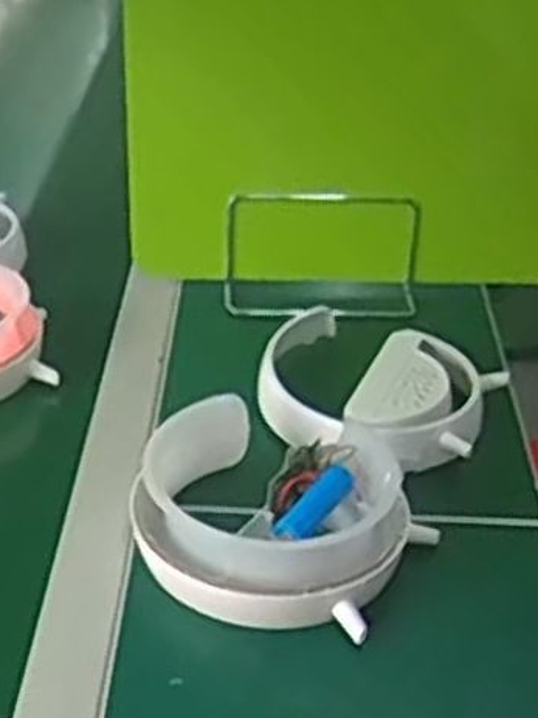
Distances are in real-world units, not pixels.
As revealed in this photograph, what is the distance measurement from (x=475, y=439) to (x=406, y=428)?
45 mm

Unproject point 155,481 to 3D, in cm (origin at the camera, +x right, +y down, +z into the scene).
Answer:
(-6.1, 6.6, 62.6)

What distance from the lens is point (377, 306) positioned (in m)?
0.926

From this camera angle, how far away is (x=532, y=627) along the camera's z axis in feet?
2.072

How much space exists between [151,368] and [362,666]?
0.315m

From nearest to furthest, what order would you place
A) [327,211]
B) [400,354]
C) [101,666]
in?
[101,666], [400,354], [327,211]

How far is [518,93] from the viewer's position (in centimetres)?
111.5

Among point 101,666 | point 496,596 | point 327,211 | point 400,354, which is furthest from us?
point 327,211

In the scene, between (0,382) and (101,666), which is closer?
(101,666)

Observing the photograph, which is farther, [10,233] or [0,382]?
[10,233]

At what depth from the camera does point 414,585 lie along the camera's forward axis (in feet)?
2.142

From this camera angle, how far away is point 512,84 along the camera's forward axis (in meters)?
1.114

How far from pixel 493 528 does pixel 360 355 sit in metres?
0.215

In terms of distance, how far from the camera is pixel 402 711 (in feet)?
1.865

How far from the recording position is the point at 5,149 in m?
1.304

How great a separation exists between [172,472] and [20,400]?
223 millimetres

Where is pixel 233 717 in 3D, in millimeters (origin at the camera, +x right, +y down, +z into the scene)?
(-17, 173, 553)

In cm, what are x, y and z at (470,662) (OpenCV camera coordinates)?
(10.7, 16.0, 60.6)

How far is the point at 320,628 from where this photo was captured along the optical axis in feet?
2.000

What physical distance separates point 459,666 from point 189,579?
0.492ft

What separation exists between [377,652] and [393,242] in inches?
17.30

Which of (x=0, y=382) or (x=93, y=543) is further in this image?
(x=0, y=382)

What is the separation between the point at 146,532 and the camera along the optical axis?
0.628 meters
